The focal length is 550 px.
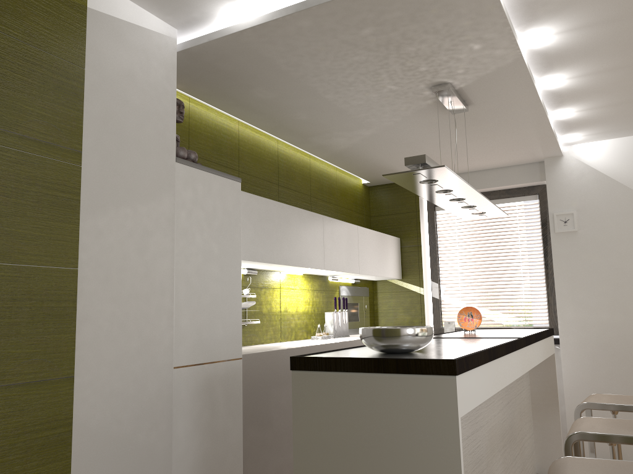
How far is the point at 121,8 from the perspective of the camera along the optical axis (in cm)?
248

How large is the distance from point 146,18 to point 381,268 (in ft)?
10.8

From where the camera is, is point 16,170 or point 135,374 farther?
point 135,374

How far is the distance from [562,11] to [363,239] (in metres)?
2.63

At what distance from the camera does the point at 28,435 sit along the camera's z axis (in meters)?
1.92

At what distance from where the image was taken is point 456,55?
2.97 metres

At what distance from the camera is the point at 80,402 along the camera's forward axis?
6.93ft

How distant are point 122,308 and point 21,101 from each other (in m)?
0.90

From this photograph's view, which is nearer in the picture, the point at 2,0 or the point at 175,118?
the point at 2,0

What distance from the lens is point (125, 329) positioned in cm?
234

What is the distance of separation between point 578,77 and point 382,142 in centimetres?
151

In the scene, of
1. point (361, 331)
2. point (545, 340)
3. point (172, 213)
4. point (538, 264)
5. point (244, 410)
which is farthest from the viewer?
point (538, 264)

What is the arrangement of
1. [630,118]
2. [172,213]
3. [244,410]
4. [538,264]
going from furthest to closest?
[538,264] > [630,118] > [244,410] > [172,213]

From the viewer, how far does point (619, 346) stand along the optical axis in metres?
4.62

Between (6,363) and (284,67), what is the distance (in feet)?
6.64

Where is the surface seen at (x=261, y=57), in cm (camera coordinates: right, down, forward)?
(-30, -96, 293)

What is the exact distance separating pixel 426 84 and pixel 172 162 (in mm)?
1621

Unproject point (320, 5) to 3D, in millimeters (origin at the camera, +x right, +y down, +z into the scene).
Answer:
(18, -1037, 2449)

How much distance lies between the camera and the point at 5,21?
1.98 metres

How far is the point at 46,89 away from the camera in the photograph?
2.10 metres

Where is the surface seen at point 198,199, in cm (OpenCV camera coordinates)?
(-61, -19, 282)

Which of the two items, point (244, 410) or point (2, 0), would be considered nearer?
point (2, 0)

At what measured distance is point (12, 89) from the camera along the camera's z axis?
6.50 feet
